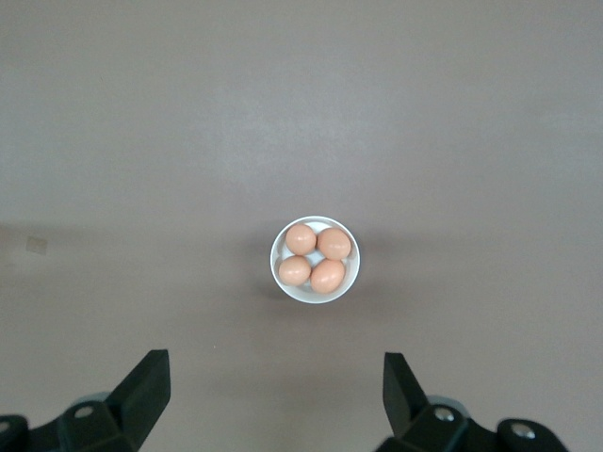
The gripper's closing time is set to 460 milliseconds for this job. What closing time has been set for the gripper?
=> 460 milliseconds
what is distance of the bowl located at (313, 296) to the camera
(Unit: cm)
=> 49.8 centimetres
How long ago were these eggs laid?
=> I can't tell from the photo when the eggs were laid.
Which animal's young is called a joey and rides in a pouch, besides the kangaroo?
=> The wallaby, for example
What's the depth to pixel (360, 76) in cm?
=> 50.1 centimetres
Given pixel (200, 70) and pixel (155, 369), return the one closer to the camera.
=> pixel (155, 369)
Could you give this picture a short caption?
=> Eggs in a round white dish
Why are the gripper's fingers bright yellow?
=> The gripper's fingers aren't yellow; they're black.
